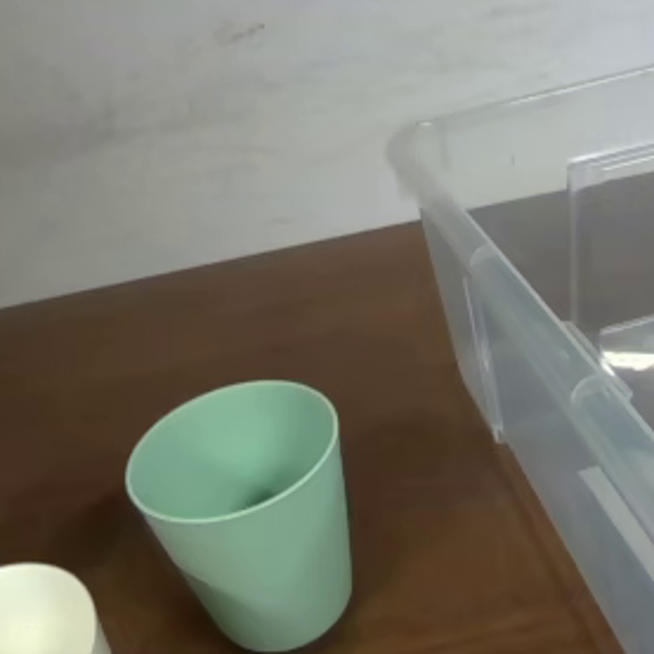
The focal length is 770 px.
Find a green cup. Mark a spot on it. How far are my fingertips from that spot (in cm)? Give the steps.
Where the fingertips would meet: at (334, 604), depth ≈ 9.5 cm
Green cup: at (232, 475), depth ≈ 31.9 cm
Ahead = object depth − fingertip depth = 31.9 − 9.5 = 22.4 cm
Right of the fingertips ≈ -4.5 cm
Down from the fingertips ≈ 2.6 cm
Total distance = √(ahead² + right² + down²) = √(22.4² + (-4.5)² + 2.6²) = 23.0 cm
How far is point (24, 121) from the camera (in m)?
0.581
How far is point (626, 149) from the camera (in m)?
0.394
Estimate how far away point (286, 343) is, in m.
0.503
